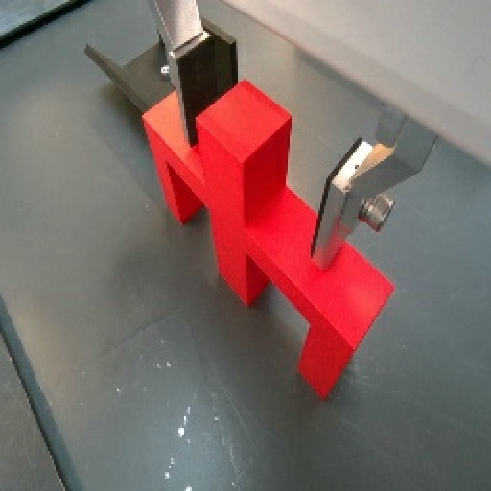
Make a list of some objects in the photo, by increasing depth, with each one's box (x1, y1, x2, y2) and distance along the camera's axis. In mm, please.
- red plastic block: [144, 82, 393, 397], 121 mm
- black angled bracket: [84, 19, 238, 113], 302 mm

